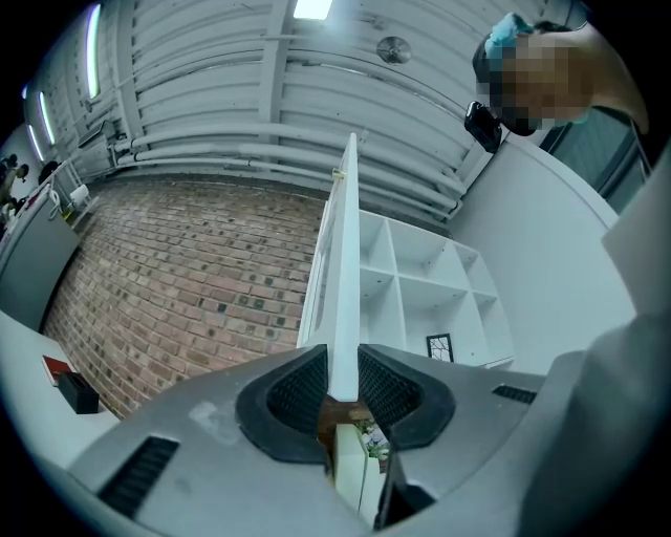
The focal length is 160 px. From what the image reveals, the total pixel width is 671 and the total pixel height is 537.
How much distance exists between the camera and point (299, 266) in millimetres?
797

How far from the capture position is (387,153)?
95.9 cm

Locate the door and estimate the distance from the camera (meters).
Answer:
[343,274], 0.127 meters

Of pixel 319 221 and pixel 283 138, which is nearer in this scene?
pixel 319 221

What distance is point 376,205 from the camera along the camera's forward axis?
1.354 metres

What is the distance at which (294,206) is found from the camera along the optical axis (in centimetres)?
106.6

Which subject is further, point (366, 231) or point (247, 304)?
point (366, 231)

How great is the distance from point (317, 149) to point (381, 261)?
1.294 m

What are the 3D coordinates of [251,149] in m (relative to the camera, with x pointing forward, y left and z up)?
(0.937, 0.651, 0.892)

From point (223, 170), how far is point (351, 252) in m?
1.732

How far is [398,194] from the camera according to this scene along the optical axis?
1243 millimetres

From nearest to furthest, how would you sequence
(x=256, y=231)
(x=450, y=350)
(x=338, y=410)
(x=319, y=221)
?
(x=338, y=410)
(x=450, y=350)
(x=256, y=231)
(x=319, y=221)

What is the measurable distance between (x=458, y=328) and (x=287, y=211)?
3.909ft

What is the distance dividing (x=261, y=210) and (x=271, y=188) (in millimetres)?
307

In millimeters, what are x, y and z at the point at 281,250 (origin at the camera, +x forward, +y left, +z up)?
(829, 306, 97)

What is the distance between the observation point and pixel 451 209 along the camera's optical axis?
1.278m

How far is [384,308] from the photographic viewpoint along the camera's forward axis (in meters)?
0.556

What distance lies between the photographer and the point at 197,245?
2.325ft
